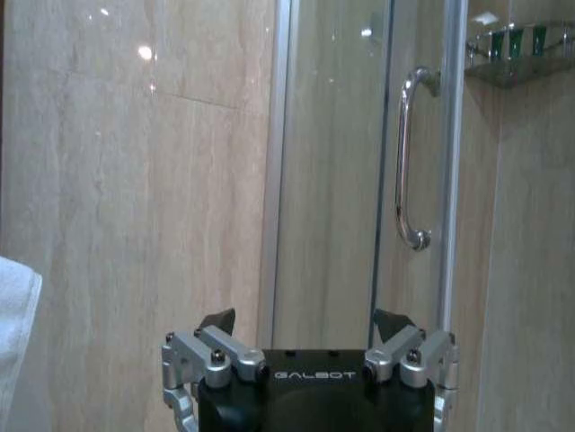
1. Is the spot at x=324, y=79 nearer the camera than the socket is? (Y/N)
This photo doesn't show any socket.
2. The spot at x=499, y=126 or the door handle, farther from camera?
The spot at x=499, y=126 lies farther out.
